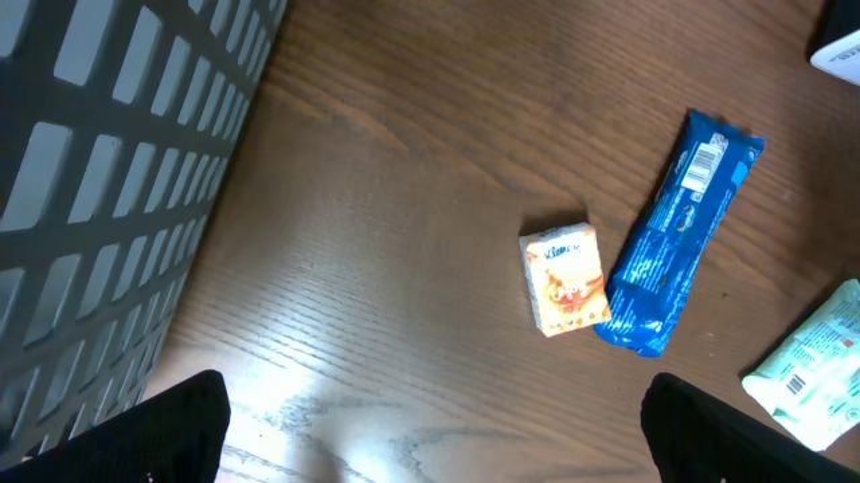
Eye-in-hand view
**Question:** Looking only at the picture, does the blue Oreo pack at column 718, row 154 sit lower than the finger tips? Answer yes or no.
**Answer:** No.

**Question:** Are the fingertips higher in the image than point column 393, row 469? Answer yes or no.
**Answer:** Yes.

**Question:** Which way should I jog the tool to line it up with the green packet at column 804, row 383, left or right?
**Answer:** I'm going with right.

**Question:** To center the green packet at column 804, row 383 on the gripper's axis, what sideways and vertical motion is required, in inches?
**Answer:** It's 12.2in to the right and 7.6in down.

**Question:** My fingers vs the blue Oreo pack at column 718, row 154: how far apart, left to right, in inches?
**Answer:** My estimate is 8.3in to the right.

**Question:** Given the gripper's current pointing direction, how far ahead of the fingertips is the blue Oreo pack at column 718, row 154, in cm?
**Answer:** Around 24.4cm forward.

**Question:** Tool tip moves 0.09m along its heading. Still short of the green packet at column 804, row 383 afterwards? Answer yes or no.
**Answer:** Yes.

